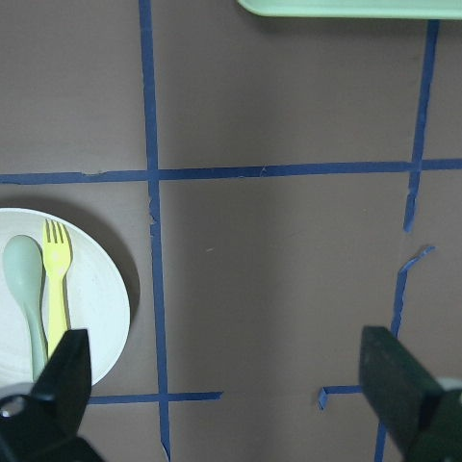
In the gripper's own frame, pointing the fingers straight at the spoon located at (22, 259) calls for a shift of 6.9 in to the left and 1.7 in down.
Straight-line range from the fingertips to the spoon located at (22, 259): 12.2 in.
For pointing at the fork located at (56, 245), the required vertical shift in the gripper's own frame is down.
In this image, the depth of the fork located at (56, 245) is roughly 16.1 in.
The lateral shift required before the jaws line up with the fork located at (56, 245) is 5.5 in to the left.
